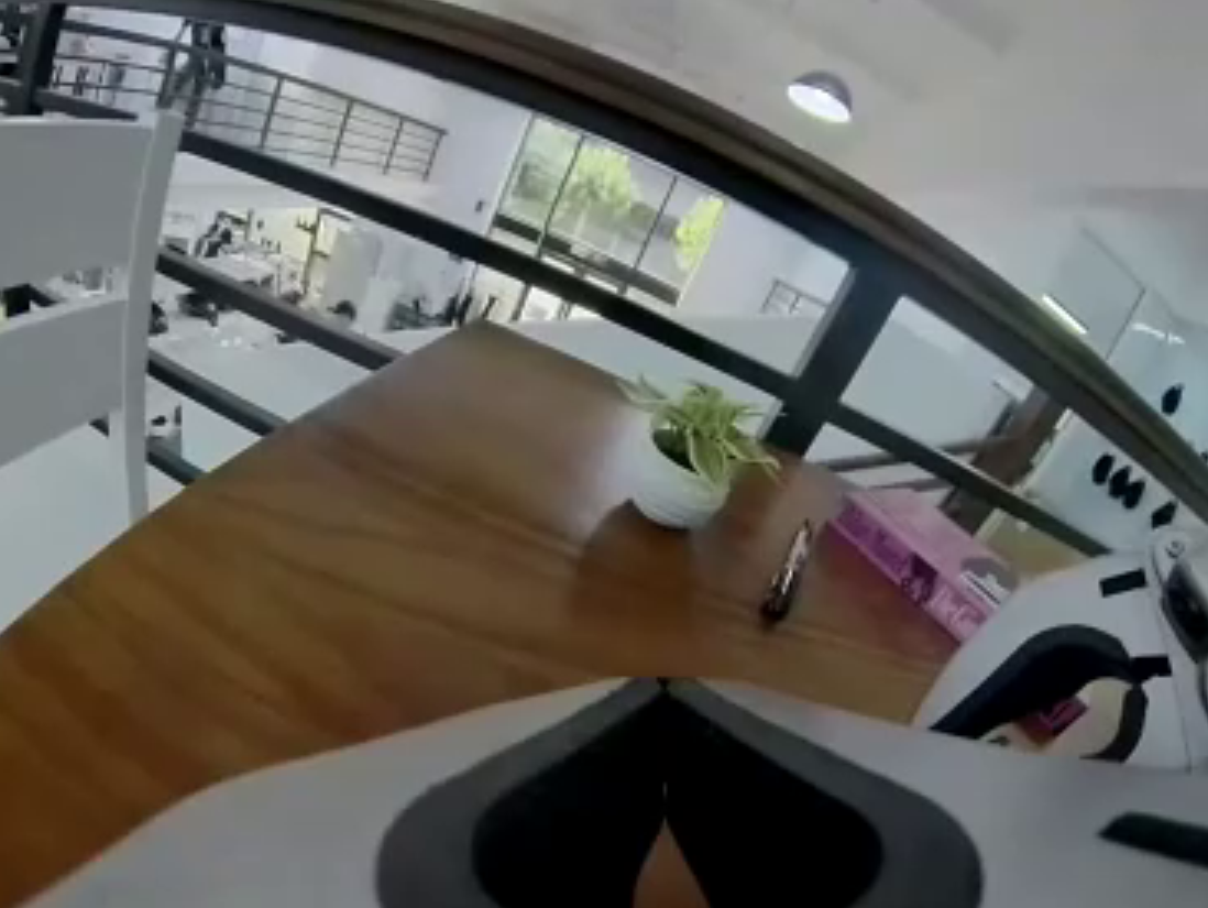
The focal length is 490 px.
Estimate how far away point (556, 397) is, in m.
0.387
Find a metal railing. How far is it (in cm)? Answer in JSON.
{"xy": [896, 259], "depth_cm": 49.8}
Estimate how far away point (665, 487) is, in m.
0.270
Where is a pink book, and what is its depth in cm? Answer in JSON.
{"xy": [909, 543], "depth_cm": 36.1}
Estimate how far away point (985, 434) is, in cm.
224.0
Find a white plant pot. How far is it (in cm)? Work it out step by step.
Pixel: (668, 493)
Edges: (636, 468), (707, 516)
Size in pixels = sqrt((707 - 636)^2 + (516 - 468)^2) = 86 px
Physical size ≈ 4.8 cm
Depth = focal length * physical size / size in pixels = 490 * 4.8 / 86 = 27.3 cm
